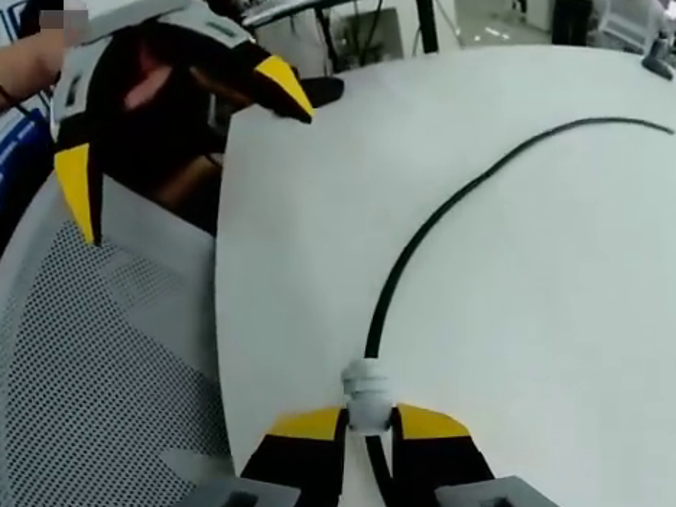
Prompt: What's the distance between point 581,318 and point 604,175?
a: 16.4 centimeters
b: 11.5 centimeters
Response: a

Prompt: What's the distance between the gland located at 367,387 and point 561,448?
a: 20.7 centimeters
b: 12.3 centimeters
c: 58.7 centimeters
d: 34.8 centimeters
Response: b

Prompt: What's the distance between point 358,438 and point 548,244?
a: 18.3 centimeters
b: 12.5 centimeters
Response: a

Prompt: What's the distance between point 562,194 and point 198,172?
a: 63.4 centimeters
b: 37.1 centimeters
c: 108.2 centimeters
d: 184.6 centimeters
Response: a

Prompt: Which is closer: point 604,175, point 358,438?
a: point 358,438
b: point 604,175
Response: a

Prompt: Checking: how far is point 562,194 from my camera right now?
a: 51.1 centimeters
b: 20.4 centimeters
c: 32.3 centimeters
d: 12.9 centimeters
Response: b

